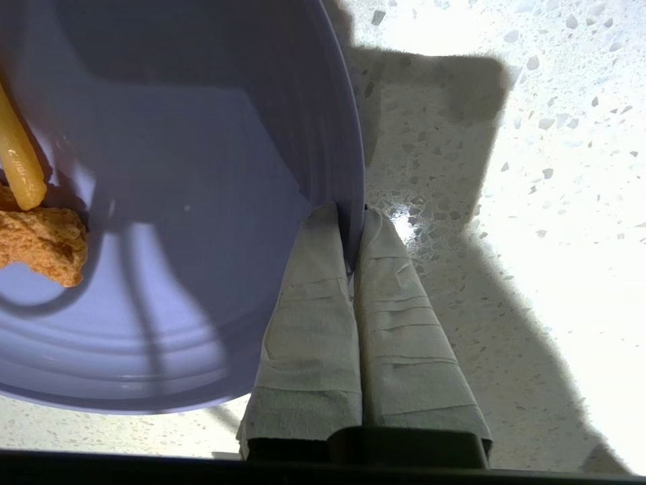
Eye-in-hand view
Prompt: What is the depth value of pixel <638, 242>, in inches? Just the number.
Response: 5.8

Prompt: How far does pixel <420, 54> lie from the point of view of this shot, in inches? Just the number.
Response: 4.6

Prompt: what is distance of pixel <382, 48> to the camera
Measure in inches. Just the number.
Response: 4.6

